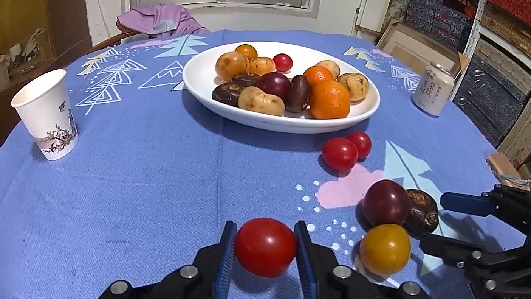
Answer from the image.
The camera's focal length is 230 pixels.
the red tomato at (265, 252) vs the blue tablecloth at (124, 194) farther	the blue tablecloth
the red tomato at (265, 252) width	2.9 cm
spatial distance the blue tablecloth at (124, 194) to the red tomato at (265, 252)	13.6 cm
